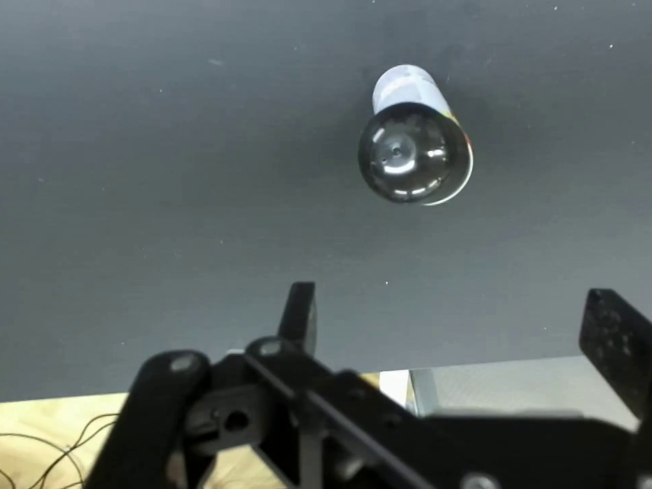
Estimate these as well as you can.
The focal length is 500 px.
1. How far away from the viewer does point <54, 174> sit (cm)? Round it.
46 cm.
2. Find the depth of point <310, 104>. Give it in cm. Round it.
41 cm.
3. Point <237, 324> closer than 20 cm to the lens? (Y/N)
N.
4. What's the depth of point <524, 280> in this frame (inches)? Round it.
20 in.
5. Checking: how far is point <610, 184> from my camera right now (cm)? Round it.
44 cm.
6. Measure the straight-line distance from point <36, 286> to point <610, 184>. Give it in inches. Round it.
22 in.
